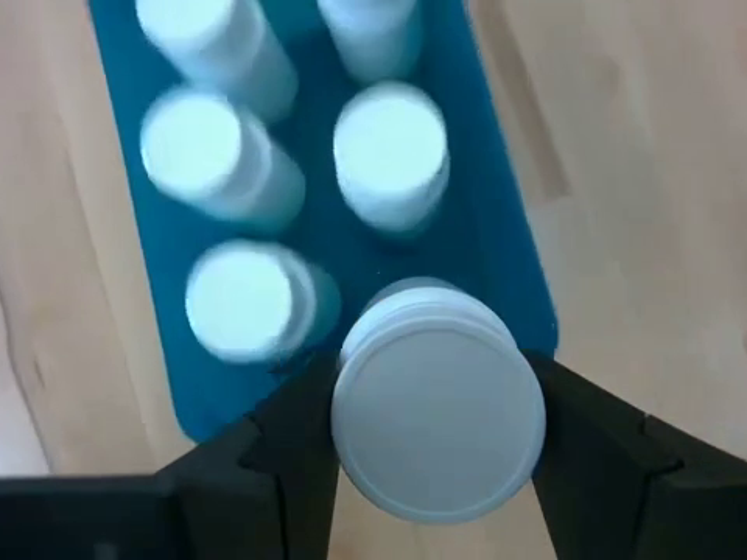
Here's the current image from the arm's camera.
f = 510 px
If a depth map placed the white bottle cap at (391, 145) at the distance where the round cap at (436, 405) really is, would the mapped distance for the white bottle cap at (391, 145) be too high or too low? too low
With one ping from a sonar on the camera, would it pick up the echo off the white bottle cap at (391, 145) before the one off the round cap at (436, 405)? no
